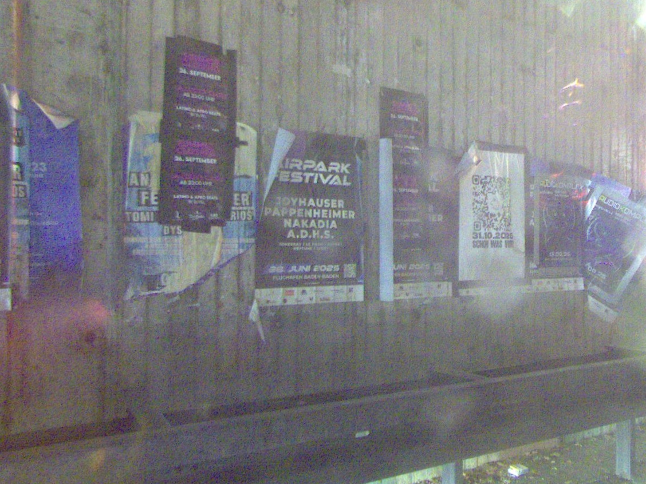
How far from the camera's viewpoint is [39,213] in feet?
7.91

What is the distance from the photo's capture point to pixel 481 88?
3.38 m

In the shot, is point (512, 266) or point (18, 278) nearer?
point (18, 278)

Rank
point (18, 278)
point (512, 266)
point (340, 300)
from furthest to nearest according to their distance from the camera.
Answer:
point (512, 266) → point (340, 300) → point (18, 278)

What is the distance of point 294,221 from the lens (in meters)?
2.83

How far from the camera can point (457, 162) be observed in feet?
10.7

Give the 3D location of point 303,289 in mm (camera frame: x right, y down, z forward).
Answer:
(-91, 231, 2859)

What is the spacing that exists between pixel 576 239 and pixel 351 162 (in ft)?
6.05

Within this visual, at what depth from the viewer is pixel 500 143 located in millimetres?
3373

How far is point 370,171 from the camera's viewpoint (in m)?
3.03

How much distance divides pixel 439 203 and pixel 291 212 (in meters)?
0.93

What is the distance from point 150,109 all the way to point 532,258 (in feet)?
8.10

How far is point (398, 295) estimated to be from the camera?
3122 millimetres

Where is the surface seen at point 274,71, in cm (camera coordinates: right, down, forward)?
(-23, -80, 278)

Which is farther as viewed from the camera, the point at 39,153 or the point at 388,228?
the point at 388,228

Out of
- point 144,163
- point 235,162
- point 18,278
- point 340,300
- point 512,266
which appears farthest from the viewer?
point 512,266

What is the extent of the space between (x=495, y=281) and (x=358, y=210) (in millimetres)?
1070

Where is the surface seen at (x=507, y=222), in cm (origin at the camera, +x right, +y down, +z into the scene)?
(118, -12, 349)

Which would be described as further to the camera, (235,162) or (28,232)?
(235,162)

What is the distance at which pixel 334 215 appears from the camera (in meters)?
2.97

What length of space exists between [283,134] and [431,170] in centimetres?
92

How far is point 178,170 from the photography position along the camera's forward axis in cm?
257

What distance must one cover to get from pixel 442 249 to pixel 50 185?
1.99 metres
